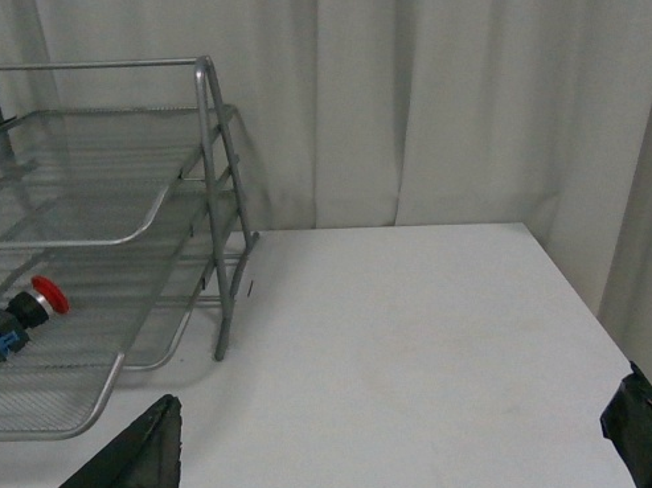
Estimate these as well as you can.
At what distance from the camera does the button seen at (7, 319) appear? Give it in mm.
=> 400
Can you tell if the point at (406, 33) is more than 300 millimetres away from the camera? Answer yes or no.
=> yes
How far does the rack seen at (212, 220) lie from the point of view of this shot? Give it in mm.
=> 519
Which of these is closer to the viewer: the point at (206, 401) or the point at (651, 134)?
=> point at (206, 401)
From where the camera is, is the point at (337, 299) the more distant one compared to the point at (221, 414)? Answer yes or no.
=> yes
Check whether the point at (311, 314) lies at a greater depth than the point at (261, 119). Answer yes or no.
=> no
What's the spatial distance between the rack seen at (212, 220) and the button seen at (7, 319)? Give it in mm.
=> 196
